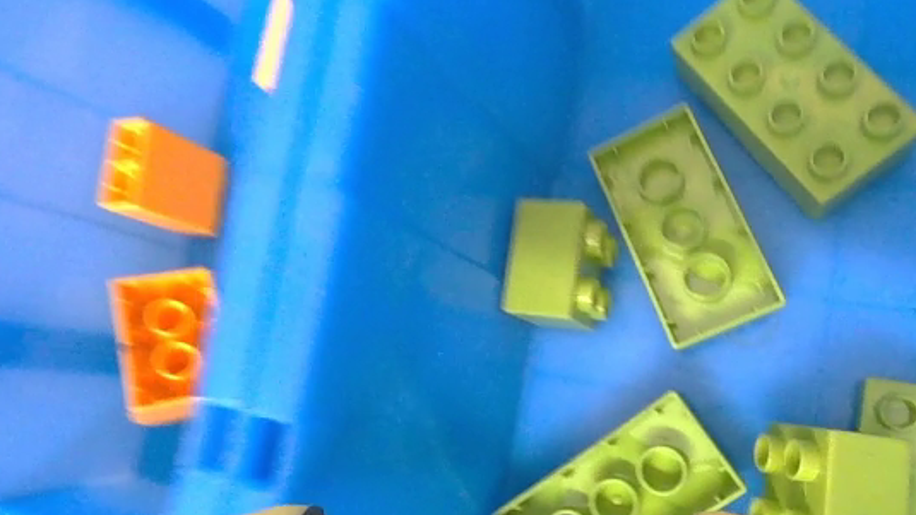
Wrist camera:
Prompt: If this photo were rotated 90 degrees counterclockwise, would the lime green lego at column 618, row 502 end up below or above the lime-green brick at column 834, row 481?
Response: below

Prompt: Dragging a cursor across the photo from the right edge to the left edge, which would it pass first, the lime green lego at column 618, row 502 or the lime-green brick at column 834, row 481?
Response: the lime-green brick

